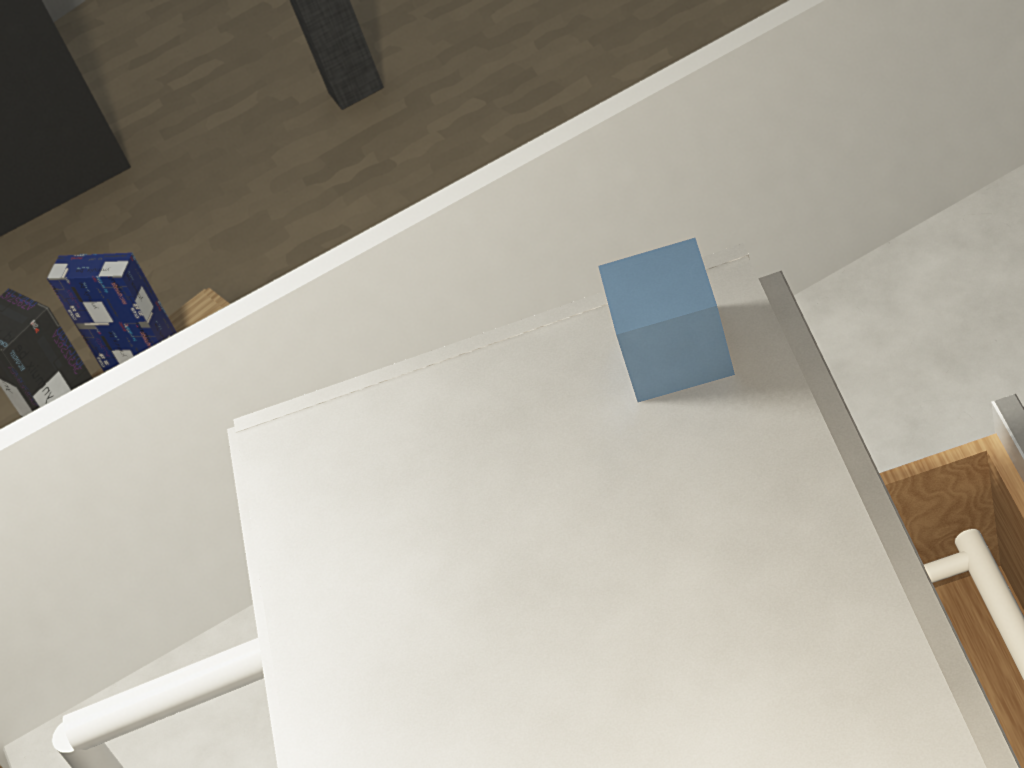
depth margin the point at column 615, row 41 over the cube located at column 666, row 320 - 2746 millimetres
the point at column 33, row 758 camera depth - 1551 millimetres
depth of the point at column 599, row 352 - 788 millimetres
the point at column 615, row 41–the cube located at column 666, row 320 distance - 2813 millimetres
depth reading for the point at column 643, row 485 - 734 millimetres
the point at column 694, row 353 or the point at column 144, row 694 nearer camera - the point at column 694, row 353
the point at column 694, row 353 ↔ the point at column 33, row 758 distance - 978 millimetres
